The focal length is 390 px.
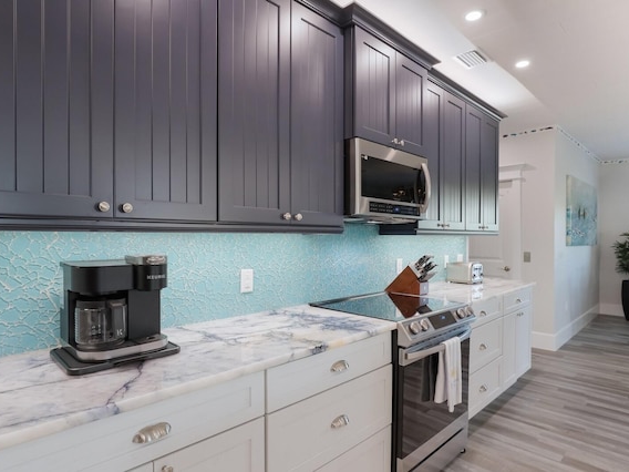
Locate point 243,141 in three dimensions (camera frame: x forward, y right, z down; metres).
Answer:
(1.69, -0.31, -0.41)

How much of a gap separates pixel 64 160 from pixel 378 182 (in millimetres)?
1581

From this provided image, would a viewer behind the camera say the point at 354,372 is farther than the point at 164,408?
Yes

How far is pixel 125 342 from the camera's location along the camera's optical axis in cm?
131

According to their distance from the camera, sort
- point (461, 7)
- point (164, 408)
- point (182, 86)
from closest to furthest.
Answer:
point (164, 408) < point (182, 86) < point (461, 7)

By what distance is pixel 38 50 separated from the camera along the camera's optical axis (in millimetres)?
1150

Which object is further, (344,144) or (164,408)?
(344,144)

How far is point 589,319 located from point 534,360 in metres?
2.62

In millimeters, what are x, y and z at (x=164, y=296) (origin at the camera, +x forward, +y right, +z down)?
(1757, -671, 270)

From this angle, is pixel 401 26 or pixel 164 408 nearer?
pixel 164 408

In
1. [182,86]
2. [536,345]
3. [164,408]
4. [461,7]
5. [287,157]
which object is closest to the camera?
[164,408]

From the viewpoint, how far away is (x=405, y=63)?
254 cm

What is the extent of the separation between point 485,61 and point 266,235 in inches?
92.4

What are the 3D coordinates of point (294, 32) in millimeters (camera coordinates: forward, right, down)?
(1907, -99, -994)

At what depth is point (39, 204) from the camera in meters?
1.16

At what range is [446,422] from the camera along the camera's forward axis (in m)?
2.25

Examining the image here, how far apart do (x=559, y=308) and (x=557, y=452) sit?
2.90m

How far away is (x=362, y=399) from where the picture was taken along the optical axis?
1.75 metres

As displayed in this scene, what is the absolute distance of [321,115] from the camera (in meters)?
2.05

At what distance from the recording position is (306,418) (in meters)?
1.50

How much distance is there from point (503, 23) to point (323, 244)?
1.78 meters

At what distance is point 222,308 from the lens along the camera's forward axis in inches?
77.3

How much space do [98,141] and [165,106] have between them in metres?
0.28
